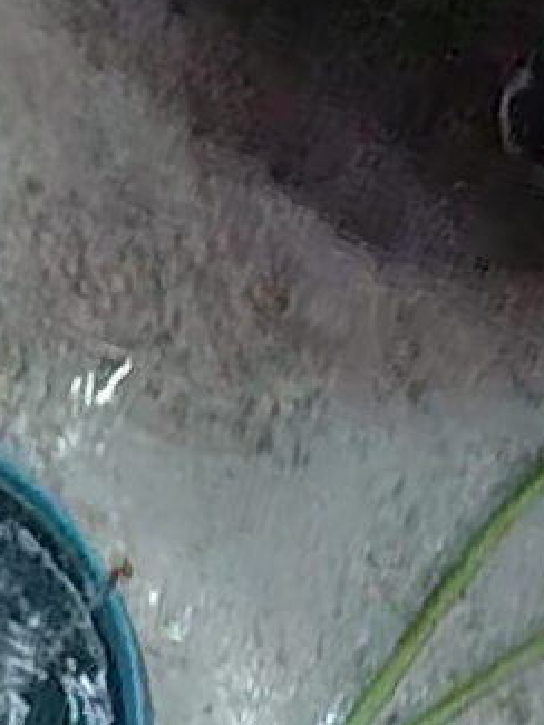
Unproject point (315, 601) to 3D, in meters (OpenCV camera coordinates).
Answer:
(0.031, 0.173, 0.927)

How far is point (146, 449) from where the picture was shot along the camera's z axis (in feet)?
3.181

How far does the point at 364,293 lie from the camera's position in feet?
3.386

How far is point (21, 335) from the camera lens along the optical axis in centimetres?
100.1

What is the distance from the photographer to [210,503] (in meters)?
0.954

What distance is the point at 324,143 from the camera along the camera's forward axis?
42.14 inches

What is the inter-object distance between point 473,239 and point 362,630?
12.90 inches

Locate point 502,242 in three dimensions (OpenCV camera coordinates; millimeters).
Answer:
(181, -93, 1041)

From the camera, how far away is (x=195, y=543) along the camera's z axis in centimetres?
94.1

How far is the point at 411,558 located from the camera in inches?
37.06

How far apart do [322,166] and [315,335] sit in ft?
0.487

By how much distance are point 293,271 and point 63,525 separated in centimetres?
46.3

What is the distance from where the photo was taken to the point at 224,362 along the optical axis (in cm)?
100.3

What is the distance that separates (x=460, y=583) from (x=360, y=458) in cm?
11.8

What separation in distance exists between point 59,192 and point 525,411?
40.9 centimetres

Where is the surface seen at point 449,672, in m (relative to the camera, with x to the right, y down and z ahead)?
(0.126, 0.221, 0.915)

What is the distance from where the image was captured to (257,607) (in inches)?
36.27

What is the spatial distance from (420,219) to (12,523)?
53.8cm
